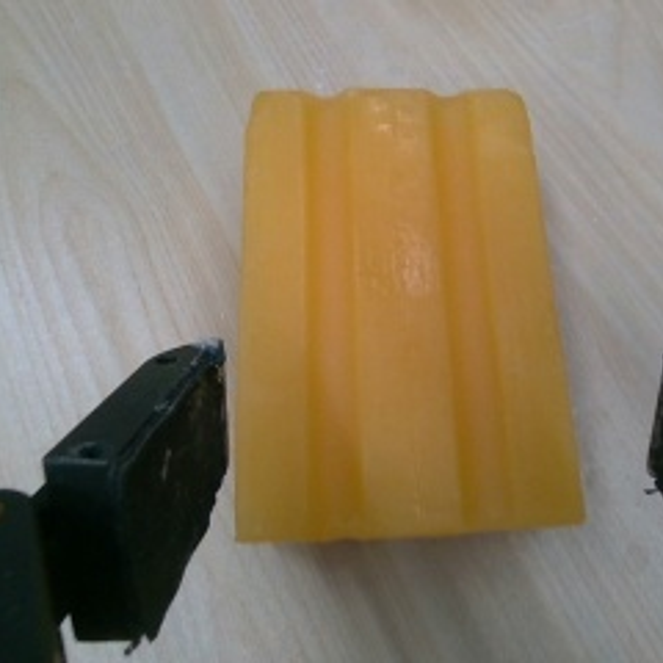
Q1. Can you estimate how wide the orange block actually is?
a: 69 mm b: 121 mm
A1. a: 69 mm

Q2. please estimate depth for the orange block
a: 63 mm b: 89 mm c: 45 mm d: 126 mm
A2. d: 126 mm

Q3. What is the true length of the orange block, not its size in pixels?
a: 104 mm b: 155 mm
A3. a: 104 mm

